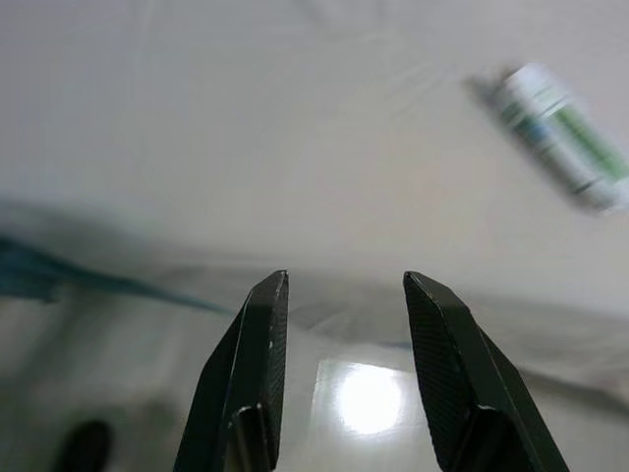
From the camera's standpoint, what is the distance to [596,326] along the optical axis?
32.7 cm

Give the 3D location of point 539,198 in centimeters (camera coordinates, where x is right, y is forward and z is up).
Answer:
(18.8, 33.2, 3.0)

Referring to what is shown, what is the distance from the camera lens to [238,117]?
1.190 ft

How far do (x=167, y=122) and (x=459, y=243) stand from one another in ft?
0.901

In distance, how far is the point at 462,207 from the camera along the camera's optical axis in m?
0.332

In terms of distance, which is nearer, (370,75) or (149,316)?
(370,75)

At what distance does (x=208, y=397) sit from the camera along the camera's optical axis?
7.0 cm

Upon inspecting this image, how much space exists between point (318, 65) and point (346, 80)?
3.1cm

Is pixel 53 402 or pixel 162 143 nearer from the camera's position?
pixel 162 143

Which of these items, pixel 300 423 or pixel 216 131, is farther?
pixel 300 423

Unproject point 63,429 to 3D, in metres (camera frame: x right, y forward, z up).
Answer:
(-0.518, 0.839, -0.403)

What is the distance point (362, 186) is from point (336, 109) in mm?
79

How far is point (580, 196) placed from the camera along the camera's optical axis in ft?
1.086

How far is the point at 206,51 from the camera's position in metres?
0.386

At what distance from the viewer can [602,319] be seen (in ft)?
1.048

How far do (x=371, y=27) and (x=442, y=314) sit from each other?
0.382 meters

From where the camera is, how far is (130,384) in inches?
33.50

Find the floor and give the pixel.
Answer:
[364,402]
